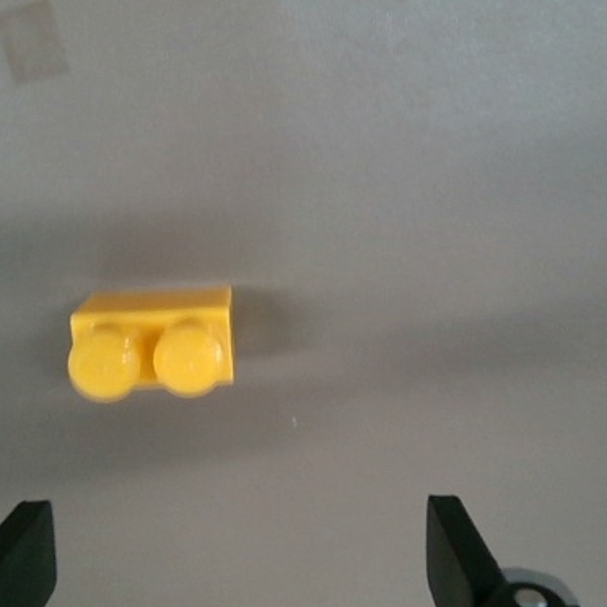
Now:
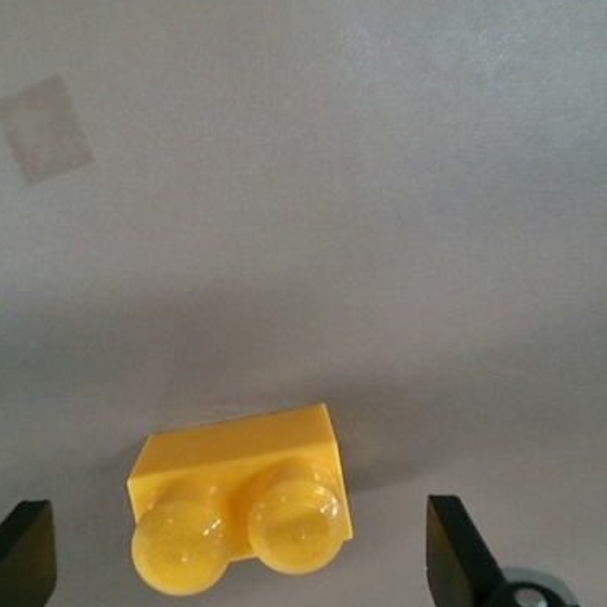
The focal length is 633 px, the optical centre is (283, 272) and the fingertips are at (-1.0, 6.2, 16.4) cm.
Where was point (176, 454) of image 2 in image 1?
[110, 304]
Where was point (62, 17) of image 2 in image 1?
out of view
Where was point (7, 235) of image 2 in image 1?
out of view
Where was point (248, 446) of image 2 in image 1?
[164, 305]
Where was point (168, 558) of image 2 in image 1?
[93, 370]
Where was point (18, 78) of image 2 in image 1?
out of view
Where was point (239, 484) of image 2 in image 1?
[153, 330]
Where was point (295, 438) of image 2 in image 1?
[199, 304]
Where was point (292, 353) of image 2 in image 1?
[209, 244]
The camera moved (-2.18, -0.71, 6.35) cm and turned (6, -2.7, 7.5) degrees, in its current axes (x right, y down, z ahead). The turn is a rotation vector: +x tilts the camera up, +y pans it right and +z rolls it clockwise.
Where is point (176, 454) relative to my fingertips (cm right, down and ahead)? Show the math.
In image 1: (110, 304)
Lens distortion: small
Without the rotation = (110, 304) rotated by (-6, 2.7, -7.5) degrees = (150, 391)
Shift in y = 391 - 454 = -63 px
Pixels from centre = 391 - 272 = 119 px
Depth = (focal length * move down - pixels from centre * move ahead) / shift = (633 * (-0.71) - 119 * 6.35) / (-63) = (-449.43 - 755.65) / (-63) = -1205.08 / (-63) = 19.1 cm
Right of the camera = (x - centre x) * depth / focal length = (176 - 283) * 19.1 / 633 = -3.2 cm
Down from the camera = (y - centre y) * depth / focal length = (454 - 272) * 19.1 / 633 = 5.5 cm
Offset = (right, down, depth) - fingertips = (-3.2, 5.5, 19.1) - (-1.0, 6.2, 16.4) = (-2.2, -0.7, 2.7) cm
Would closing now pinch that exact spot? no
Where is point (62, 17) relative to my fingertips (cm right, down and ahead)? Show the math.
In image 1: out of view, so can't triangulate
Depth: about 20.1 cm
Right of the camera = (x - centre x) * depth / focal length = (62 - 283) * 20.1 / 633 = -7.0 cm
Down from the camera = (y - centre y) * depth / focal length = (17 - 272) * 20.1 / 633 = -8.1 cm
Offset = (right, down, depth) - fingertips = (-7.0, -8.1, 20.1) - (-1.0, 6.2, 16.4) = (-6.0, -14.3, 3.7) cm
Would closing now pinch that exact spot? no
